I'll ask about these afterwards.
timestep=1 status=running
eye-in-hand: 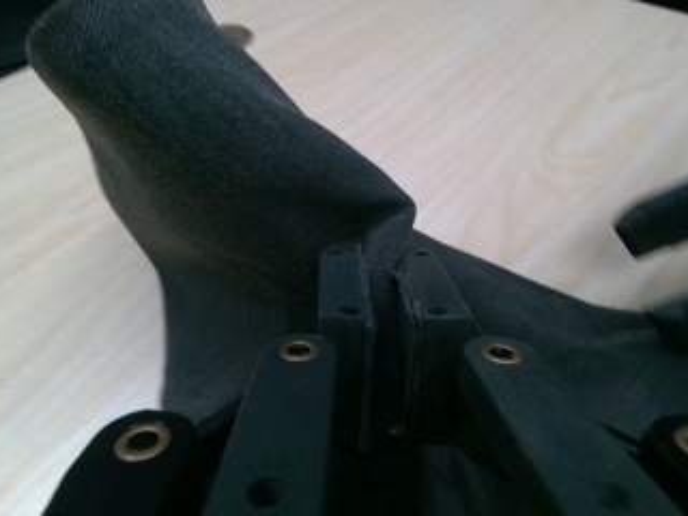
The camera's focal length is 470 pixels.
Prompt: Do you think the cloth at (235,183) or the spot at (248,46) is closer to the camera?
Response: Should be the cloth at (235,183).

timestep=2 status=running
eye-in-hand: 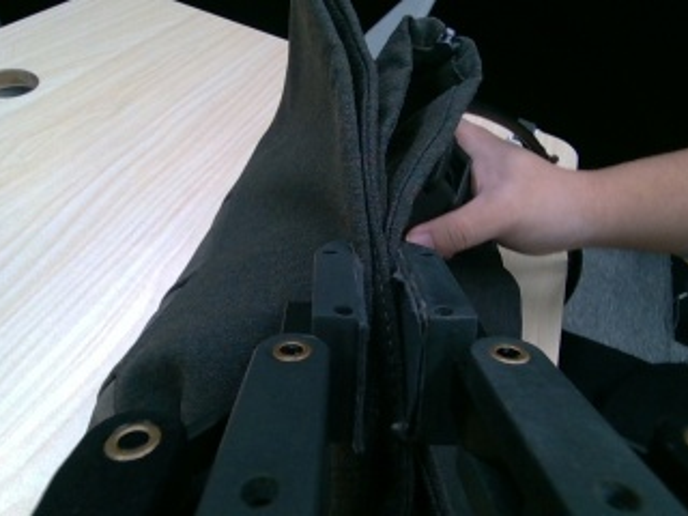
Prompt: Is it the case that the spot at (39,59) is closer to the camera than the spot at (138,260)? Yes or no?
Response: no

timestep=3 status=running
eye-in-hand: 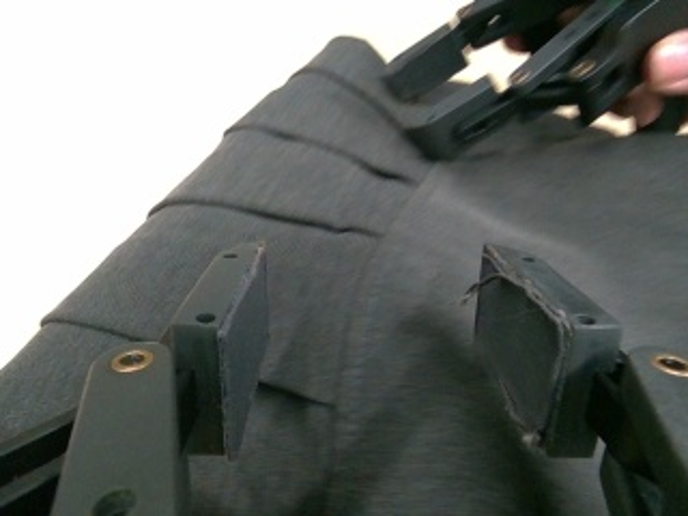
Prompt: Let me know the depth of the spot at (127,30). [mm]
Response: I'd estimate 277 mm.

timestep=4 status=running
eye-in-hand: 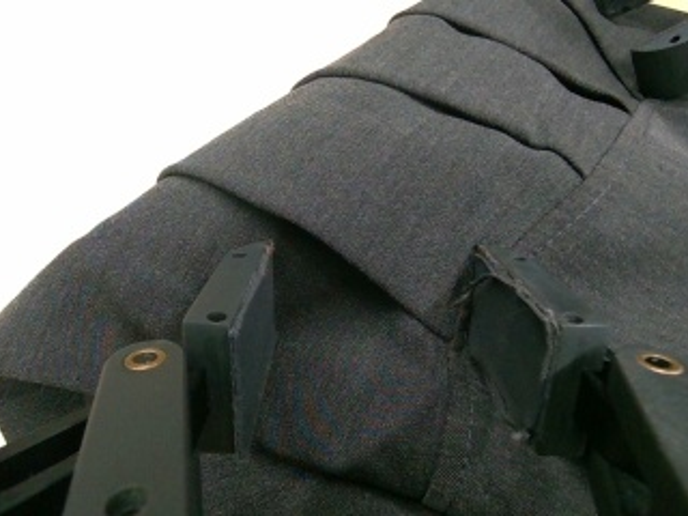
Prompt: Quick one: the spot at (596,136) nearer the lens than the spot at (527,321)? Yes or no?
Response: no

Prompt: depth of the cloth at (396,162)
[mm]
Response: 130 mm from the camera.

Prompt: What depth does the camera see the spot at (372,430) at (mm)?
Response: 96 mm, roughly.

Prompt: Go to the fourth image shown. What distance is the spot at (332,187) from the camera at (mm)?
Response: The camera is 120 mm from the spot at (332,187).

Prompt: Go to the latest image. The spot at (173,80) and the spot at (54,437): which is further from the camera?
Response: The farther one is the spot at (173,80).

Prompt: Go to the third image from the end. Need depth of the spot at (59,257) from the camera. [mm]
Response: Roughly 305 mm from the viewpoint.

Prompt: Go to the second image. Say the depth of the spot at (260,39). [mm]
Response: It's 545 mm away.

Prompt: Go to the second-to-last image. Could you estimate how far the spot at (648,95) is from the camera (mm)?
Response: 197 mm or so.

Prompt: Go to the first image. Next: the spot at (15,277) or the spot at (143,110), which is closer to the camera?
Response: The spot at (143,110), it seems.

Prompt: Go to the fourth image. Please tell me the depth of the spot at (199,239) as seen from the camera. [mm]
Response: Maybe 110 mm.

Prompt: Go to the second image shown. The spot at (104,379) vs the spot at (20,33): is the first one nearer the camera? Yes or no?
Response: yes

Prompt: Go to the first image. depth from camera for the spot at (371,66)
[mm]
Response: 326 mm from the camera.

